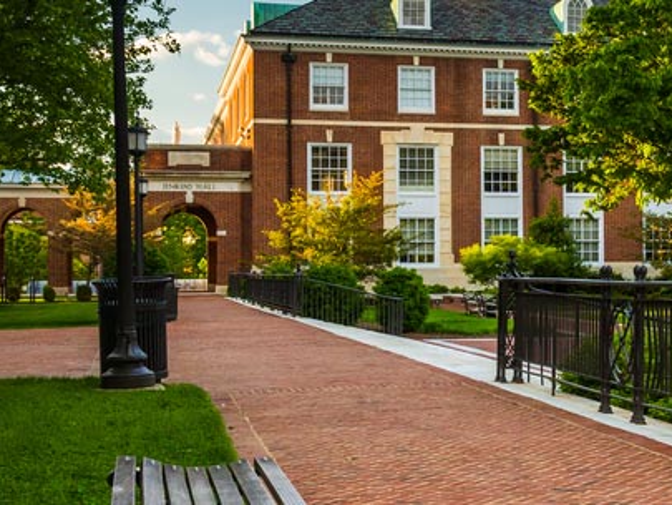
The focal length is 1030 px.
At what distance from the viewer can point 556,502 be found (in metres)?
5.64

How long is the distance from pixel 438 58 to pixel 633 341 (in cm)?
3417

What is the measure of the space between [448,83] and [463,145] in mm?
2569

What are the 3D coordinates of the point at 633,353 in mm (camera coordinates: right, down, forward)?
(2511, 851, 8518)

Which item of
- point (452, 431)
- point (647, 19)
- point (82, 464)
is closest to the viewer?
point (82, 464)

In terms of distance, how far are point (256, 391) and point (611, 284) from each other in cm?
421

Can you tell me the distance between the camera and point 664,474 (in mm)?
6299

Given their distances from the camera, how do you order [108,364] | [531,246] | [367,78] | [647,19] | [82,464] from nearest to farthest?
1. [82,464]
2. [108,364]
3. [647,19]
4. [531,246]
5. [367,78]

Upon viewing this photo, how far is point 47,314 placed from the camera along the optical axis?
92.6 ft

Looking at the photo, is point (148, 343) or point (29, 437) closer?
point (29, 437)

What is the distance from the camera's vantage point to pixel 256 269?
37.3m

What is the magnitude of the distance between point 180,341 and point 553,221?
896 inches

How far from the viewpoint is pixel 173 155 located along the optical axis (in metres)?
41.9

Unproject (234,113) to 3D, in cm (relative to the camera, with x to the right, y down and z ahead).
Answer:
(-490, -675, 5068)

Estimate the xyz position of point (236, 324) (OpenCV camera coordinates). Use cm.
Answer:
(-213, 156, 2241)

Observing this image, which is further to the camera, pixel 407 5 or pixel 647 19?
pixel 407 5

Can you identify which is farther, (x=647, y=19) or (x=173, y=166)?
(x=173, y=166)

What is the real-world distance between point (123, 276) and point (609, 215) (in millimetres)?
34340

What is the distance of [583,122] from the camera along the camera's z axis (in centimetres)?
2425

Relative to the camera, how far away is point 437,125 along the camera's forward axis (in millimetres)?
41674

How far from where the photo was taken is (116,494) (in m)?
4.50

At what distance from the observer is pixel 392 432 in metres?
8.19

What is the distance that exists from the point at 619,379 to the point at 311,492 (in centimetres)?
385
